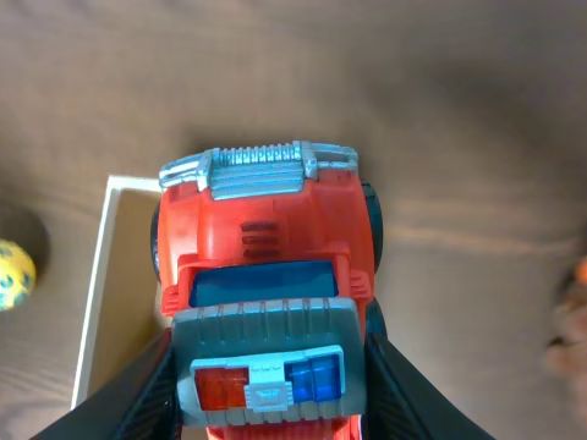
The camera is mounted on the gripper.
- Which is further into the scene, the point at [521, 309] or the point at [45, 218]?
- The point at [45, 218]
- Depth estimate for the red toy truck located at [262, 287], please.
- Approx. 8.6 cm
- What distance is the point at [29, 64] from the camera at?
- Approx. 41.7 cm
- Find the distance between the point at [54, 139] and the camera.
- Approx. 40.5 cm
- how far apart the red toy truck located at [262, 287] and the point at [237, 386]
- Approx. 2.1 cm
